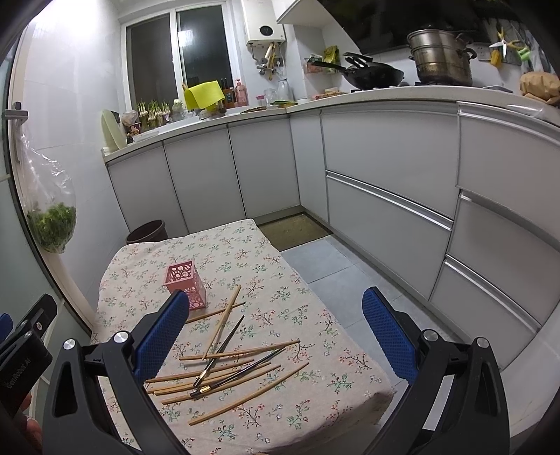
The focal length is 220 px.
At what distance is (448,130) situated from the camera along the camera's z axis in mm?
366

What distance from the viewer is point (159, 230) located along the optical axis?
99.2 centimetres

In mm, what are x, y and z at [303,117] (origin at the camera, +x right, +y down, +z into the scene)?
(148, -627, 1058)

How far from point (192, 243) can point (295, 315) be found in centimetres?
50.1

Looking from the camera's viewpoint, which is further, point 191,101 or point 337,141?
point 191,101

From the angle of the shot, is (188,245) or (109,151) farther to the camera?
(109,151)

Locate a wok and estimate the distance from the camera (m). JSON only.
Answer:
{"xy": [374, 75], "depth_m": 0.723}

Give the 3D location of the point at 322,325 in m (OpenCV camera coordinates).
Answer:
(0.088, 0.180, 0.381)

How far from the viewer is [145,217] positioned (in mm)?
1163

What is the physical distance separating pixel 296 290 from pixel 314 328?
4.68 inches

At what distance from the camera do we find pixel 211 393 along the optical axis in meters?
0.278

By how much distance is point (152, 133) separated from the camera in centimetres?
122.8

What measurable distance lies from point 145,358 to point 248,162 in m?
1.299

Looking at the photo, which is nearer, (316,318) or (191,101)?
(316,318)

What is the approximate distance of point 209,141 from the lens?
113.0cm

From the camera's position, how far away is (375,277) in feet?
2.897

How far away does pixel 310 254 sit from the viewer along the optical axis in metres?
1.117

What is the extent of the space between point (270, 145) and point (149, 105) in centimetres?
112.8
